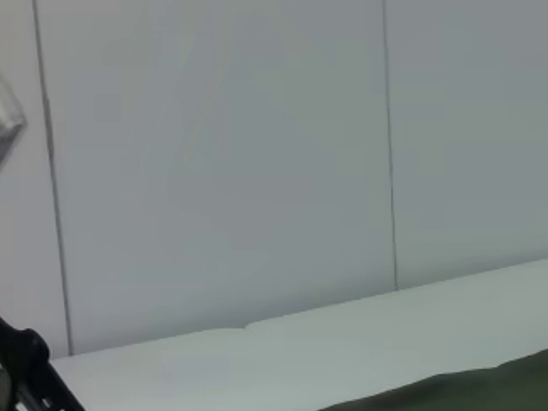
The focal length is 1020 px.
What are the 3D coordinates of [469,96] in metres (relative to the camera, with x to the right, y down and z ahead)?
(0.229, -0.127, 1.190)

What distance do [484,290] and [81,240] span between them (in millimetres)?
431

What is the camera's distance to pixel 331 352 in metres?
0.865

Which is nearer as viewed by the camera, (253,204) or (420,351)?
(420,351)

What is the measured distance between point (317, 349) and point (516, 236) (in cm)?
45.8

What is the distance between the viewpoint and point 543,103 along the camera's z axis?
125.1 centimetres

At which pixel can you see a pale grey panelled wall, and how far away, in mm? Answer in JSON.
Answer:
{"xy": [221, 73], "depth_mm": 1017}

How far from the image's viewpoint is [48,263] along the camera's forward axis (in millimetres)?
933

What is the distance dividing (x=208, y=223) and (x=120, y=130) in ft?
0.415

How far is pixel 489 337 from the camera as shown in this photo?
2.875 feet

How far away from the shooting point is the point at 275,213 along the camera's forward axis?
1059 millimetres

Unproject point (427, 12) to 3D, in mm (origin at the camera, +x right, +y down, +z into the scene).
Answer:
(172, -216, 1149)

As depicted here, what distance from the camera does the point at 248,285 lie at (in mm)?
1044

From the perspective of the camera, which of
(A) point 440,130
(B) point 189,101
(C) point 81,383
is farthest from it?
(A) point 440,130

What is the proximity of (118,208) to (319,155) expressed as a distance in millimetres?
233

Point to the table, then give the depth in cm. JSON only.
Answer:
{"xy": [306, 341], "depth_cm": 91.5}

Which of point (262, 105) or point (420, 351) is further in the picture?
point (262, 105)

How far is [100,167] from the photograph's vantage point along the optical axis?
37.67 inches

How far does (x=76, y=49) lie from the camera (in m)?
0.940
